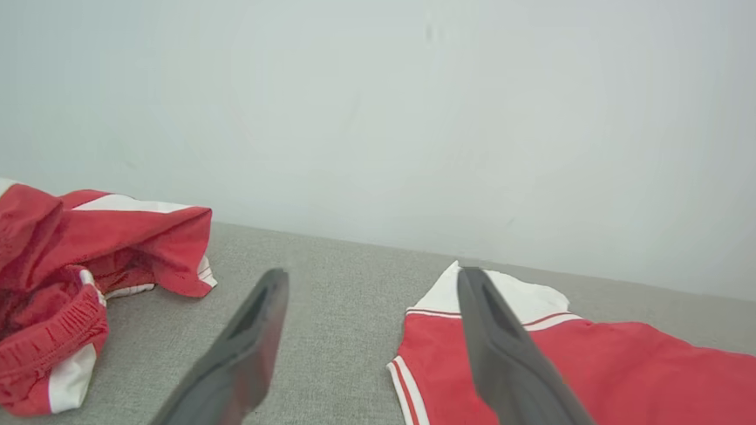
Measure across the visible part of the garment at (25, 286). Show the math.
Physical span ≈ 12.7 cm
Edges: (23, 415), (28, 186)
Span in pixels = √((28 − 23)² + (415 − 186)²) = 229 px
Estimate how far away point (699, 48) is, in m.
0.56
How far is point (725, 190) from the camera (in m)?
0.64
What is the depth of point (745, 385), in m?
0.33
